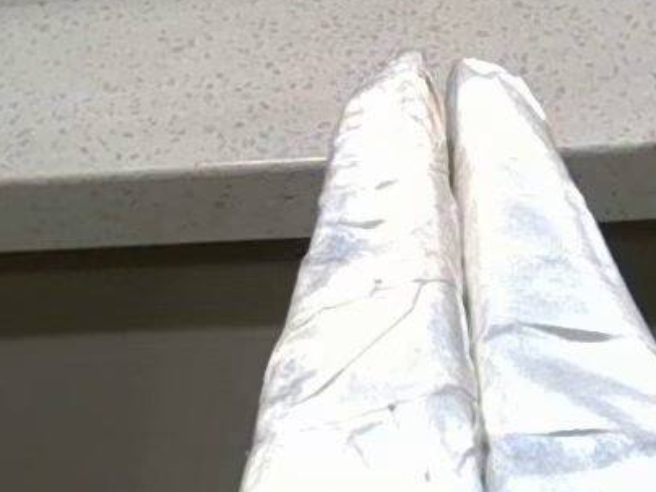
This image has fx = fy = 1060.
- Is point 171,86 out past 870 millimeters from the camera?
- no
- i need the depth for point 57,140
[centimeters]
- 37.8 centimeters
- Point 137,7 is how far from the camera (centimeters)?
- 42.1 centimeters
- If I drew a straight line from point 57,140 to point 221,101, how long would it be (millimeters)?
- 60 millimeters
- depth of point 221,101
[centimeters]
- 38.1 centimeters
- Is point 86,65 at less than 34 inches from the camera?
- yes
